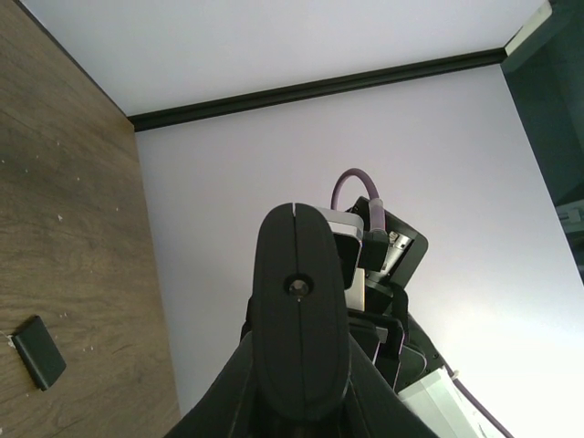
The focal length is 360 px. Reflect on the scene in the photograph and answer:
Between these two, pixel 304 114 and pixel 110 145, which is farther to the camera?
pixel 304 114

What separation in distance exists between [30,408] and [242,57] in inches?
25.58

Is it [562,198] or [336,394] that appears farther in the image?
[562,198]

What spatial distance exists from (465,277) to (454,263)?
4.1cm

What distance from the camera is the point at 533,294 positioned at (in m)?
0.82

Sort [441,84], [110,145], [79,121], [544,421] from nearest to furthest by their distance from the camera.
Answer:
1. [79,121]
2. [110,145]
3. [544,421]
4. [441,84]

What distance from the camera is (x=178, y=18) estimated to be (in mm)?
577

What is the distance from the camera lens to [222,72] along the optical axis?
747 mm

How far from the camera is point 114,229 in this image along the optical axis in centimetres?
58.4

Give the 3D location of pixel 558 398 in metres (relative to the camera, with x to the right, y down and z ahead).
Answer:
(0.580, 0.388, 0.779)

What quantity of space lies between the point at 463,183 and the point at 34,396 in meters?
0.88

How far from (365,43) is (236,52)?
278 millimetres

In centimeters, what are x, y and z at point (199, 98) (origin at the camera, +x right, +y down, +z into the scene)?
(-22.2, -28.5, 81.9)

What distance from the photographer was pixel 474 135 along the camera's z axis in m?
0.89

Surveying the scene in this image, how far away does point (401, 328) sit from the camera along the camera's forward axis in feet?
0.77

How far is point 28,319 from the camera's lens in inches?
13.61

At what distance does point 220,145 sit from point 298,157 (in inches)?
7.43

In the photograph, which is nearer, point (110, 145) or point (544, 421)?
point (110, 145)

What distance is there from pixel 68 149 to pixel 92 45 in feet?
0.71

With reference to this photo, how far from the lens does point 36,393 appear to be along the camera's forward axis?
1.097ft

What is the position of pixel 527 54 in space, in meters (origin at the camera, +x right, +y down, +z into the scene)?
(1.335, -0.965, 2.031)

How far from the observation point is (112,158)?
0.64m

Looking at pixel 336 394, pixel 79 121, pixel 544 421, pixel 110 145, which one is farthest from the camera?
pixel 544 421
